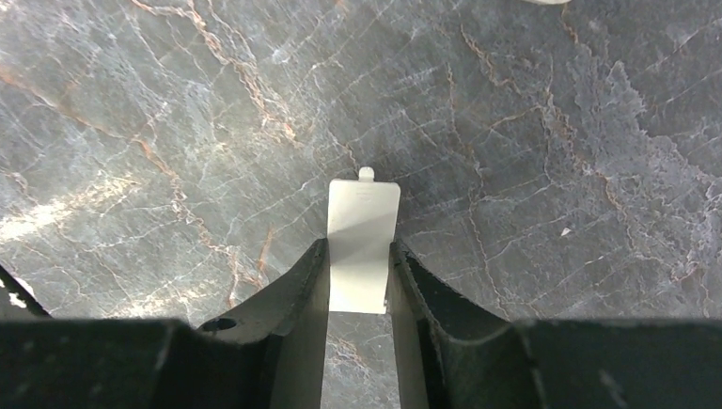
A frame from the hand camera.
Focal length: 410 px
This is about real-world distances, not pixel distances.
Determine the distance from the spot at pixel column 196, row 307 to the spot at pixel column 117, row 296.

That's roughly 3.5 centimetres.

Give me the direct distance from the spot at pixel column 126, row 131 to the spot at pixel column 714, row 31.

Around 18.8 centimetres.

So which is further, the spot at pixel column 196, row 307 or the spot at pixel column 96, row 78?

Farther: the spot at pixel column 196, row 307

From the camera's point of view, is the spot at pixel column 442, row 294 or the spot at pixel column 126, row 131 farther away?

It would be the spot at pixel column 126, row 131.

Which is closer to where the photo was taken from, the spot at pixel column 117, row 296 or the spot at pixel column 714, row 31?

The spot at pixel column 714, row 31, it seems.

